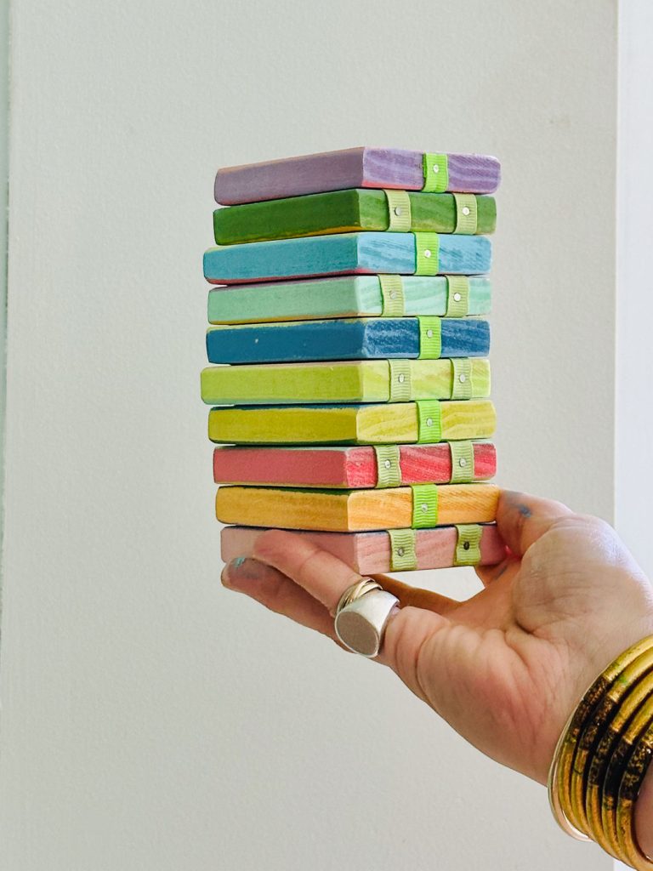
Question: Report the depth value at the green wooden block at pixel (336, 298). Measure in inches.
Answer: 18.5in

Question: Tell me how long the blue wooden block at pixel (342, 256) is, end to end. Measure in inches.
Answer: 2.9in

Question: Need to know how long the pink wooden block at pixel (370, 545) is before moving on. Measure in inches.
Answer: 2.9in

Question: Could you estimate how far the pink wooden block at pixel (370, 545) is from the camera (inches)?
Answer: 18.6in

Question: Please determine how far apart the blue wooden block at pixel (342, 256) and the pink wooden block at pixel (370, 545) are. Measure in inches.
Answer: 2.9in

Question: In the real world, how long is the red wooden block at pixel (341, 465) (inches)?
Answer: 2.9in

